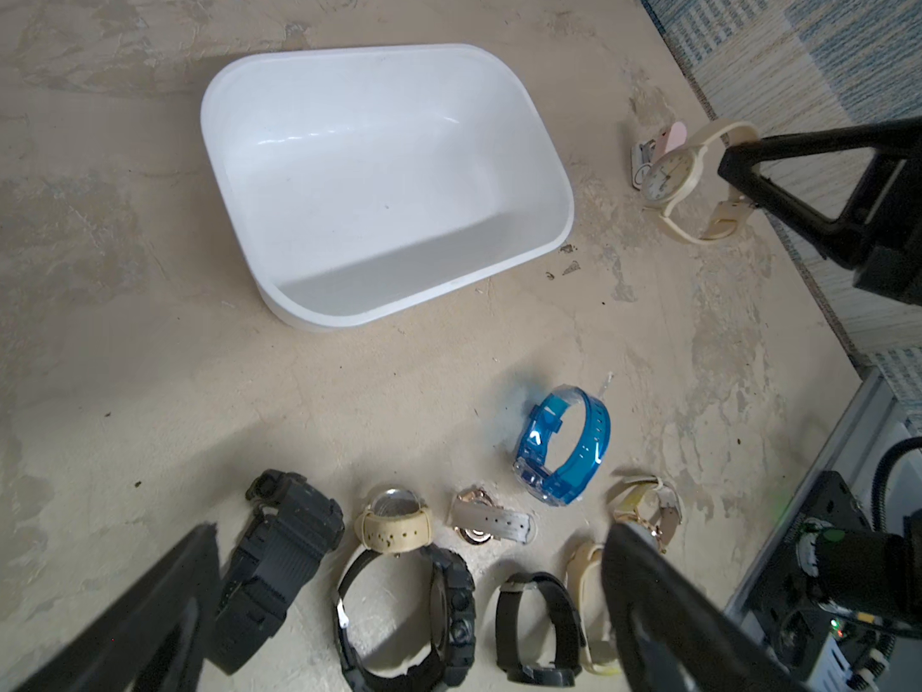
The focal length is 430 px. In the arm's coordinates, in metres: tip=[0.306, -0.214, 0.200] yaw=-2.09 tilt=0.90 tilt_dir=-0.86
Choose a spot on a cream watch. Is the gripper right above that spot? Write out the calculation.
Cream watch: at (728, 217)
Going straight down, the gripper lands at: (313, 506)
Gap right in the picture ≈ 0.221 m
Gap up in the picture ≈ 0.147 m
Picture right, in the arm's axes = (cos(yaw), sin(yaw)) = (cos(-2.09), sin(-2.09)) = (-0.496, -0.868)
Picture up, in the arm's axes = (-sin(yaw), cos(yaw)) = (0.868, -0.496)
Move = gap right * picture right + gap up * picture up = 0.221 * (-0.496, -0.868) + 0.147 * (0.868, -0.496) = (0.018, -0.265) m
New position = tip + move = (0.306, -0.214) + (0.018, -0.265) = (0.324, -0.479) m
Length of the move = sqrt(0.018^2 + (-0.265)^2) = 0.266 m
Lined up (within 0.02 m)? 0.266 >= 0.02, so no
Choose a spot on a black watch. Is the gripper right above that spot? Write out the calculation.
Black watch: at (292, 534)
Going straight down, the gripper lands at: (313, 506)
Gap right in the picture ≈ -0.011 m
Gap up in the picture ≈ -0.010 m
Picture right, in the arm's axes = (cos(yaw), sin(yaw)) = (cos(-2.09), sin(-2.09)) = (-0.496, -0.868)
Picture up, in the arm's axes = (-sin(yaw), cos(yaw)) = (0.868, -0.496)
Move = gap right * picture right + gap up * picture up = -0.011 * (-0.496, -0.868) + (-0.010) * (0.868, -0.496) = (-0.003, 0.015) m
New position = tip + move = (0.306, -0.214) + (-0.003, 0.015) = (0.303, -0.199) m
Length of the move = sqrt((-0.003)^2 + 0.015^2) = 0.015 m
Lined up (within 0.02 m)? 0.015 < 0.02, so yes
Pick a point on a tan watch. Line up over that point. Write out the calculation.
Tan watch: at (393, 529)
Going straight down, the gripper lands at: (313, 506)
Gap right in the picture ≈ 0.043 m
Gap up in the picture ≈ -0.011 m
Picture right, in the arm's axes = (cos(yaw), sin(yaw)) = (cos(-2.09), sin(-2.09)) = (-0.496, -0.868)
Picture up, in the arm's axes = (-sin(yaw), cos(yaw)) = (0.868, -0.496)
Move = gap right * picture right + gap up * picture up = 0.043 * (-0.496, -0.868) + (-0.011) * (0.868, -0.496) = (-0.031, -0.032) m
New position = tip + move = (0.306, -0.214) + (-0.031, -0.032) = (0.275, -0.246) m
Length of the move = sqrt((-0.031)^2 + (-0.032)^2) = 0.045 m
Lined up before moving (within 0.02 m)? 0.045 >= 0.02, so no
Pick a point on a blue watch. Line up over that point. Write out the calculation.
Blue watch: at (554, 487)
Going straight down, the gripper lands at: (313, 506)
Gap right in the picture ≈ 0.154 m
Gap up in the picture ≈ 0.005 m
Picture right, in the arm's axes = (cos(yaw), sin(yaw)) = (cos(-2.09), sin(-2.09)) = (-0.496, -0.868)
Picture up, in the arm's axes = (-sin(yaw), cos(yaw)) = (0.868, -0.496)
Move = gap right * picture right + gap up * picture up = 0.154 * (-0.496, -0.868) + 0.005 * (0.868, -0.496) = (-0.072, -0.136) m
New position = tip + move = (0.306, -0.214) + (-0.072, -0.136) = (0.234, -0.350) m
Length of the move = sqrt((-0.072)^2 + (-0.136)^2) = 0.154 m
Lined up before moving (within 0.02 m)? 0.154 >= 0.02, so no
